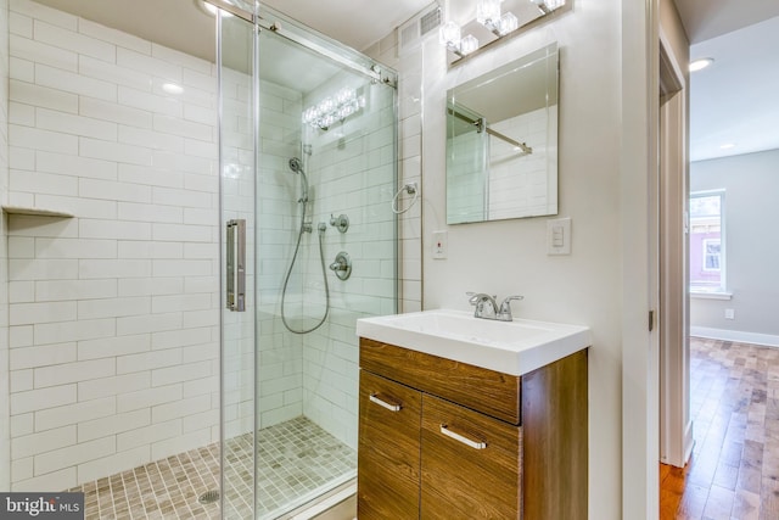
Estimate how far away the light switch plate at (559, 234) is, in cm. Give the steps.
Opposite edges: (559, 218), (559, 255)
Actual span ≈ 14.0 cm
Span in pixels = 255 − 218 = 37 px
Focal length ≈ 350 px
Distance = focal length × actual span ÷ span in pixels = 350 × 14.0 ÷ 37 = 132.4 cm
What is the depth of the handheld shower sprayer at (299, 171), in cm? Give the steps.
Opposite edges: (292, 157), (307, 200)
Actual span ≈ 24.0 cm
Span in pixels = √((307 − 292)² + (200 − 157)²) = 46 px
Distance = focal length × actual span ÷ span in pixels = 350 × 24.0 ÷ 46 = 182.6 cm
